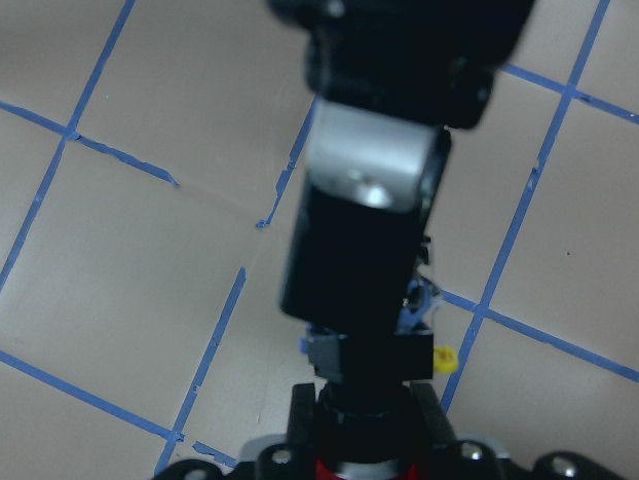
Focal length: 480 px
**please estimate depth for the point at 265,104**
That's 512 mm.

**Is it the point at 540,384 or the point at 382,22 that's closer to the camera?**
The point at 382,22 is nearer.

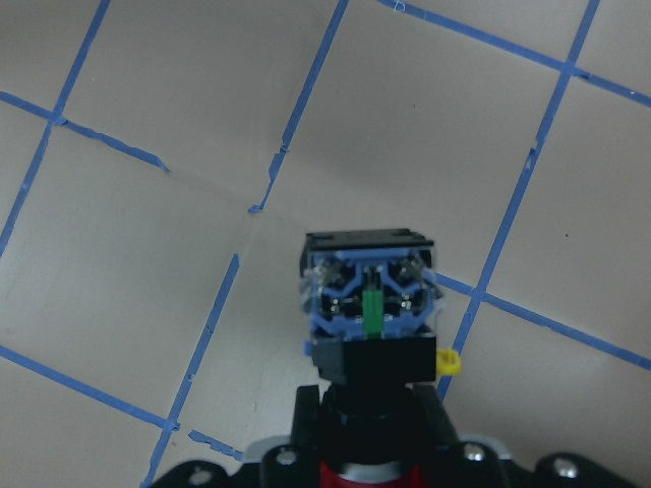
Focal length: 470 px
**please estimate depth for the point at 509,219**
That's 474 mm.

